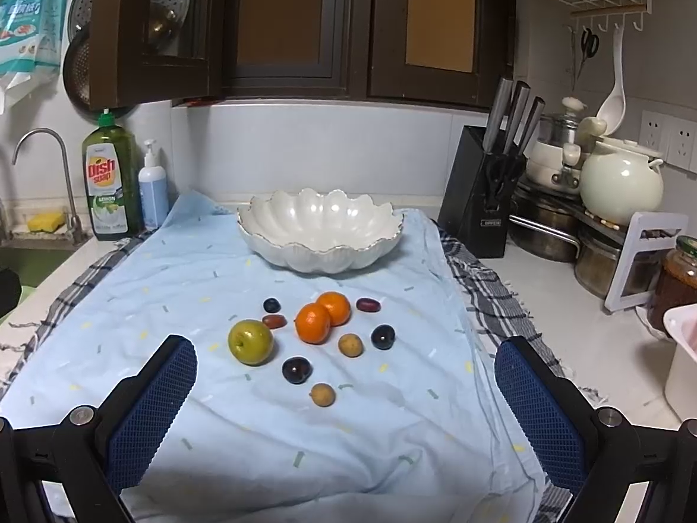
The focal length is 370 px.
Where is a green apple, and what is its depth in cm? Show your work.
Pixel: (249, 338)
Opposite edges: (234, 324), (267, 358)
Apparent span = √((267 - 234)² + (358 - 324)²) = 47 px
Actual span ≈ 4.9 cm
Depth = focal length × actual span / apparent span = 370 × 4.9 / 47 = 38.6 cm
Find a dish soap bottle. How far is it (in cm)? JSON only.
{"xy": [107, 147], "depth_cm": 56.6}
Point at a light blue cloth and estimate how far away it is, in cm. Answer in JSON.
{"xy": [421, 472], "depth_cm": 23.7}
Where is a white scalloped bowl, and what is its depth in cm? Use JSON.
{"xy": [309, 230], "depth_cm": 70.1}
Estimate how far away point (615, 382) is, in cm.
32.5
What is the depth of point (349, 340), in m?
0.386
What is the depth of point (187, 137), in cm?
68.9
